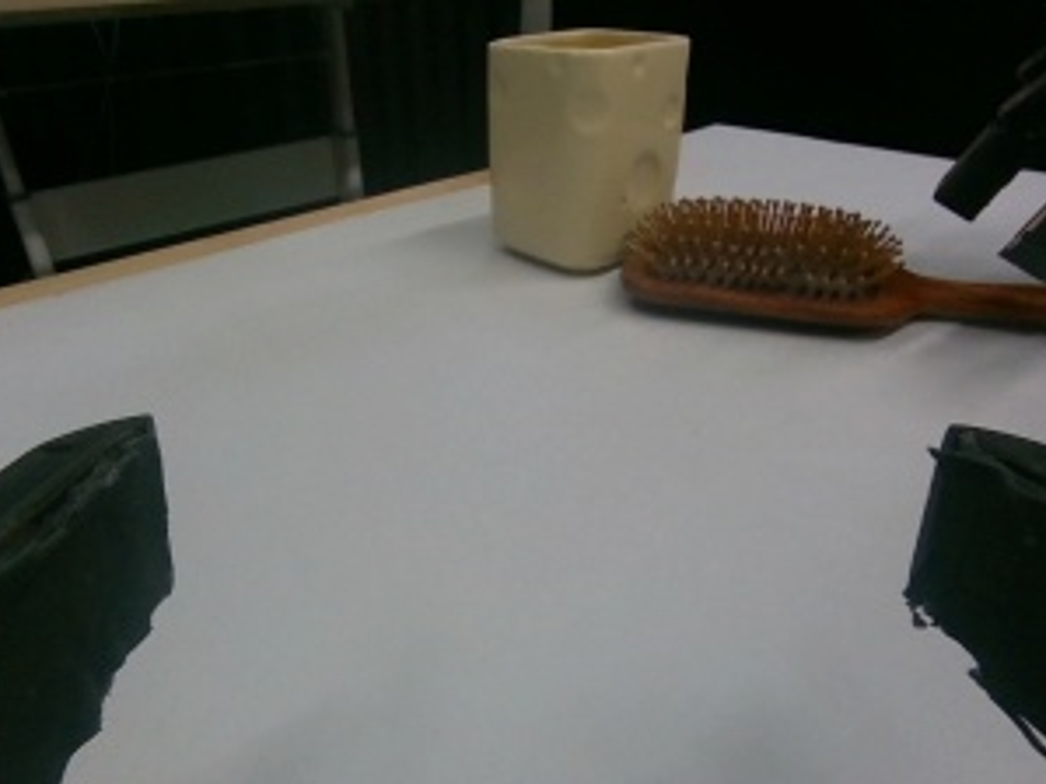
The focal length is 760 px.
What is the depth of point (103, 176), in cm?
171.5
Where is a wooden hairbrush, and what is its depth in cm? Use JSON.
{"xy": [781, 260], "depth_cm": 33.1}
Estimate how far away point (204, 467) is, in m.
0.269
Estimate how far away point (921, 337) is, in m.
0.333
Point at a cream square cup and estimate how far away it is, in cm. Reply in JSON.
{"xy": [585, 82], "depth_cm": 35.4}
